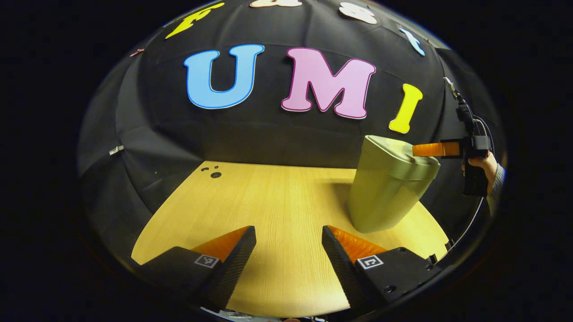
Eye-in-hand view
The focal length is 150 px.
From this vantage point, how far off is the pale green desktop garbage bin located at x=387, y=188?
26.2 centimeters.
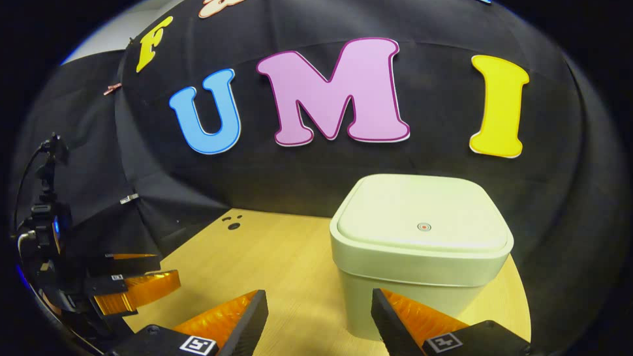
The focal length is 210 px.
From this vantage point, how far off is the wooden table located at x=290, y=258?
53.6 centimeters.
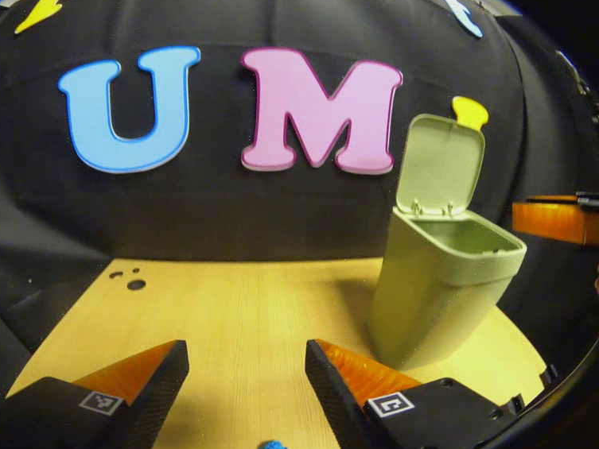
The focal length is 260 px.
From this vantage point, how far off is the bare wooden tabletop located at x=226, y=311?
49.4 centimeters.
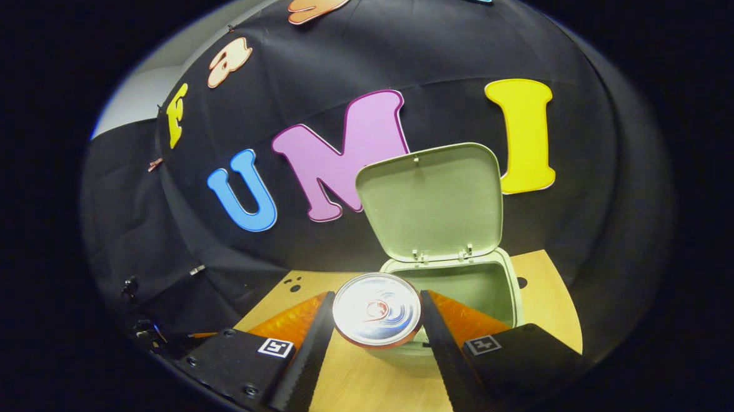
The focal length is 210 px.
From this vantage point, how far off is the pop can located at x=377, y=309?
11.8 centimeters.
